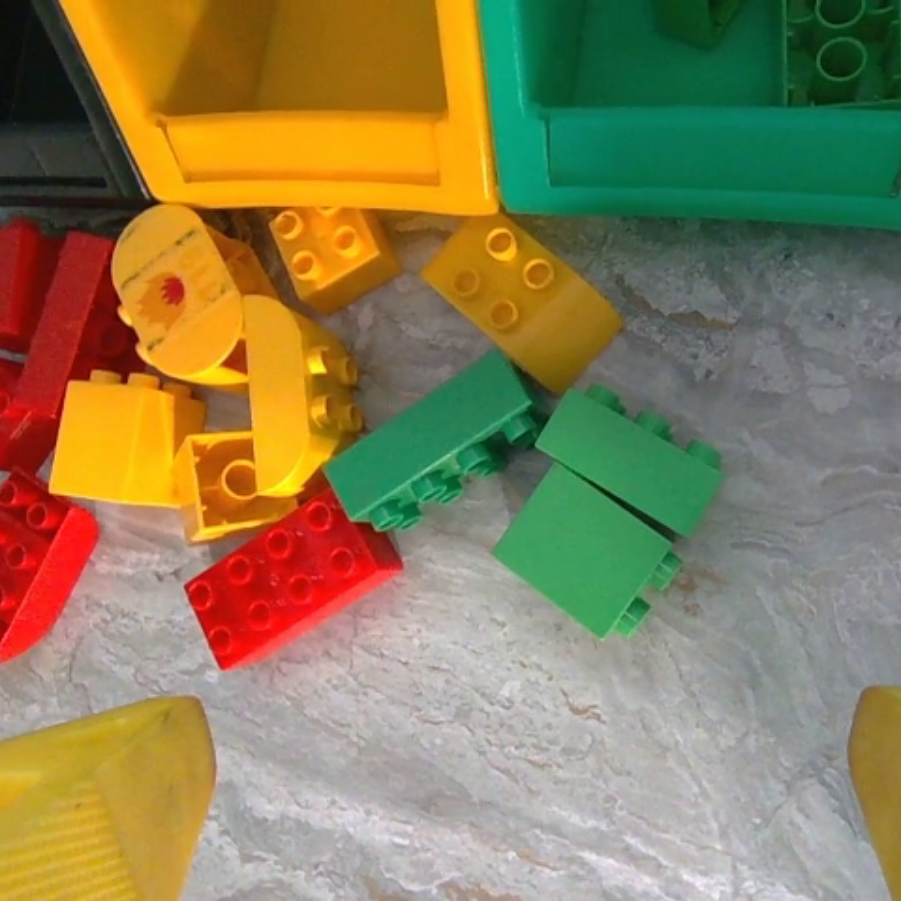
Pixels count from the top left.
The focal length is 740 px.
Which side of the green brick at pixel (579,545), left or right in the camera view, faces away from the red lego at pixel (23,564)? Right.
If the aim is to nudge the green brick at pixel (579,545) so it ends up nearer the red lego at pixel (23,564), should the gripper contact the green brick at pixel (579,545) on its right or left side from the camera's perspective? Right.
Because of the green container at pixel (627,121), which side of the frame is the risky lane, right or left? Right.
